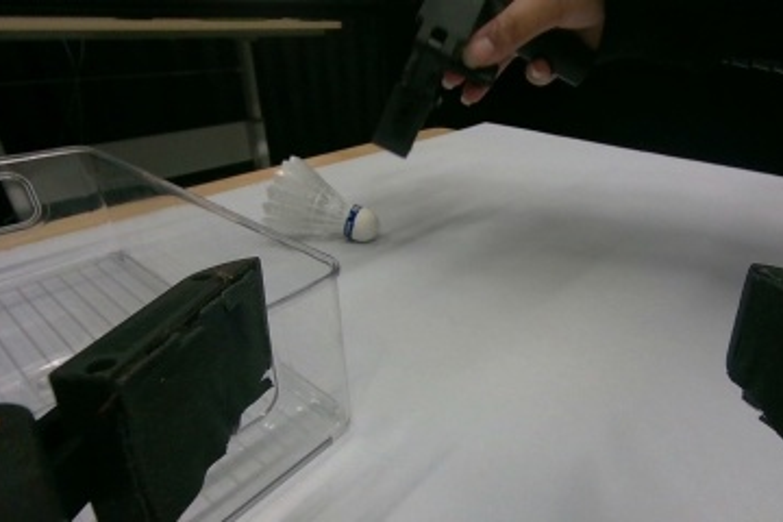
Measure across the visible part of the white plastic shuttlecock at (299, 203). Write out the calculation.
Real size ≈ 6.8 cm
Endpoints: (272, 184), (350, 240)
Size in pixels = √((350 − 272)² + (240 − 184)²) = 96 px
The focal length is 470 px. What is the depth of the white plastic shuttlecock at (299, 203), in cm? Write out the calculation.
Depth = focal length × real size ÷ size in pixels = 470 × 6.8 ÷ 96 = 33.3 cm
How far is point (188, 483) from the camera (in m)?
0.067
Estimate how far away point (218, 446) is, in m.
0.075
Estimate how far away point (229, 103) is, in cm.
203.4
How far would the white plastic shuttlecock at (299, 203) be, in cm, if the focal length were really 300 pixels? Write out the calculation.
Depth = focal length × real size ÷ size in pixels = 300 × 6.8 ÷ 96 = 21.2 cm
